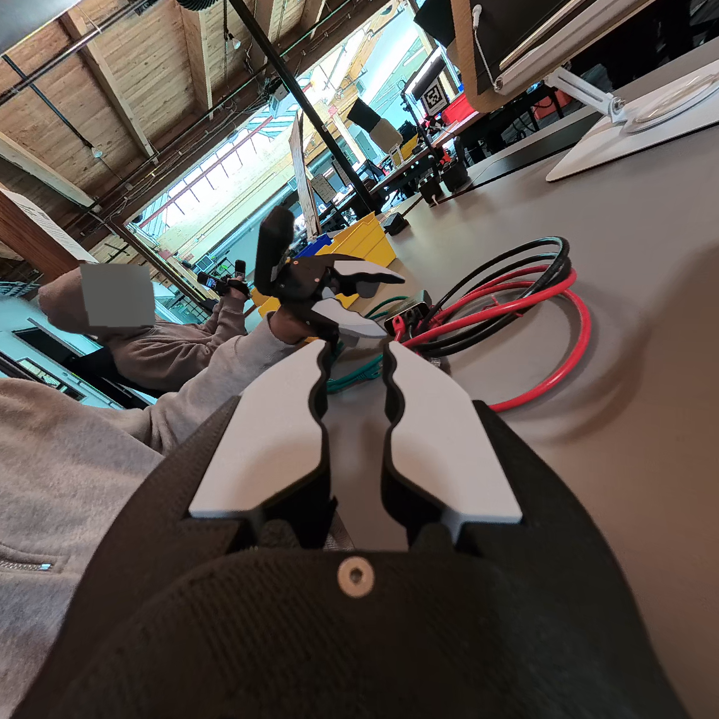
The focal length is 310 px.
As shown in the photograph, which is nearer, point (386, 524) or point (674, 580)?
point (674, 580)

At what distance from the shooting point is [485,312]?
201 mm

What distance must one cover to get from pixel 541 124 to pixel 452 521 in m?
3.99

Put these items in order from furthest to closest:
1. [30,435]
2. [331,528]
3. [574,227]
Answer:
1. [574,227]
2. [30,435]
3. [331,528]

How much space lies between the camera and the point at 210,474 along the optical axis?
71mm

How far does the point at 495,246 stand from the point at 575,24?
0.20 metres

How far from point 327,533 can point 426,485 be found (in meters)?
0.20

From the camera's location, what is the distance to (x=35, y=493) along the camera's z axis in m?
0.23

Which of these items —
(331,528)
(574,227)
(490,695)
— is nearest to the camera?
(490,695)

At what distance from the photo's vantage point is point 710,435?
0.443 ft

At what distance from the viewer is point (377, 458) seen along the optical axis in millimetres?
262

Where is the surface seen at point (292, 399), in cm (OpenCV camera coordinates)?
(-2.0, 1.2, 9.4)

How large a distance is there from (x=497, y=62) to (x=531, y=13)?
0.158 ft

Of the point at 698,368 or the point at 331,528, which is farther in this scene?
the point at 331,528

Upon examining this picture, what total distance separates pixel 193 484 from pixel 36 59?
4.90m

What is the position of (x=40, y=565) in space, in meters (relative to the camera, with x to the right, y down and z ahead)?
(-0.210, 0.135, 0.202)

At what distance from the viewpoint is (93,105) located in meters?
3.74

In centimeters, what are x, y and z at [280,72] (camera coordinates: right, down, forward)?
(-37.5, -136.3, 149.2)

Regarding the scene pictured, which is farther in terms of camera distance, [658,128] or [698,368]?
[658,128]

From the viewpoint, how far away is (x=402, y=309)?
351 mm

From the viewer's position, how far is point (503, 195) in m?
0.52

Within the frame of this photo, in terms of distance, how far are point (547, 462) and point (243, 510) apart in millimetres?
168

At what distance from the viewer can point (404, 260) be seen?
62.7 cm
